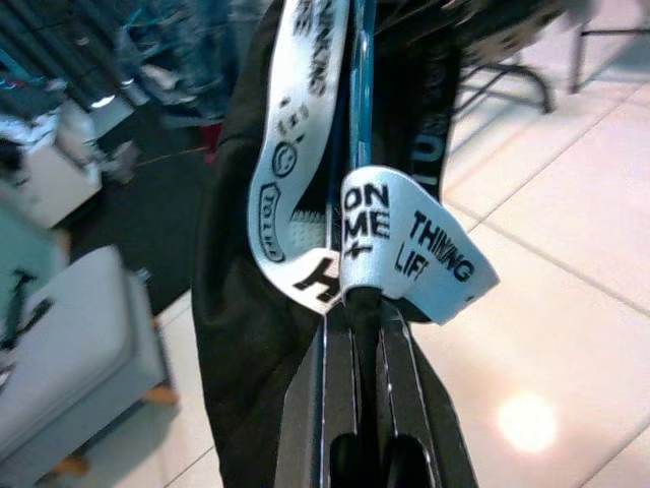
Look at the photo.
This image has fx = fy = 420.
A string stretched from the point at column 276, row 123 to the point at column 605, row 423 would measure 34 inches.
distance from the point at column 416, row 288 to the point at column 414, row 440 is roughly 2 inches
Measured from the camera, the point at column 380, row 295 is 4 inches away.
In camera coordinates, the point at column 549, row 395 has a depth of 31 inches.
